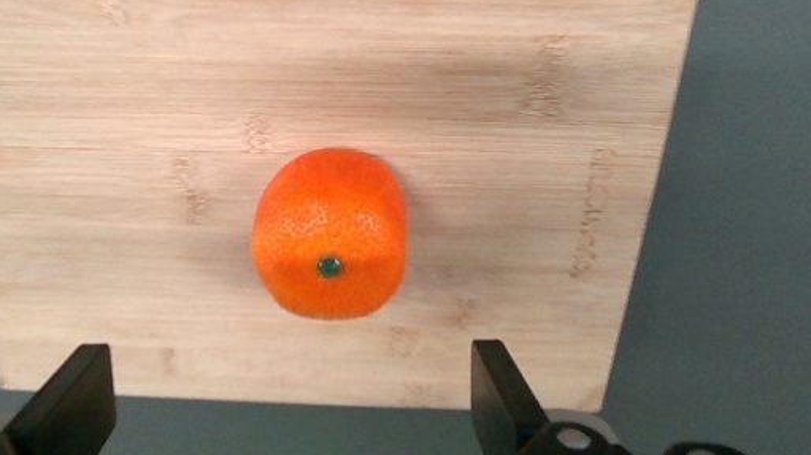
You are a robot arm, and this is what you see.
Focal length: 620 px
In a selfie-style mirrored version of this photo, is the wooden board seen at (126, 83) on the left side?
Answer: No.
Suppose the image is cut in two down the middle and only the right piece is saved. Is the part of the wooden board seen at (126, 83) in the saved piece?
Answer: No.
